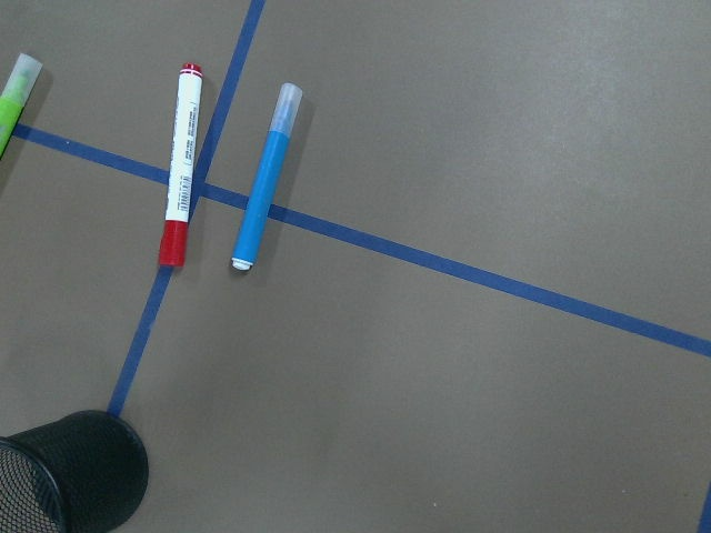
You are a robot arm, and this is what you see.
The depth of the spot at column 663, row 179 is 349 millimetres.
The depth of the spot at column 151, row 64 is 378 millimetres.
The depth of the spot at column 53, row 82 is 381 millimetres.
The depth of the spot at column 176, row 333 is 358 millimetres.
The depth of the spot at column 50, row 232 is 370 millimetres.
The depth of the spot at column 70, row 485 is 269 millimetres.
